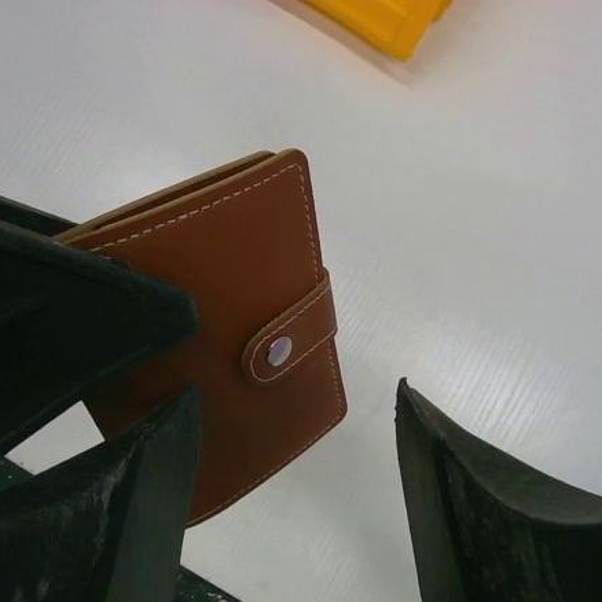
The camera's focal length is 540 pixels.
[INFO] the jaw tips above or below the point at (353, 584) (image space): above
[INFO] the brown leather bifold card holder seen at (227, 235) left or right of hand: left
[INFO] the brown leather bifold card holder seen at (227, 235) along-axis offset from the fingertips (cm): 2.5
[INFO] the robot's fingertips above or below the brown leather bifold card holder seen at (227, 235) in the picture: below
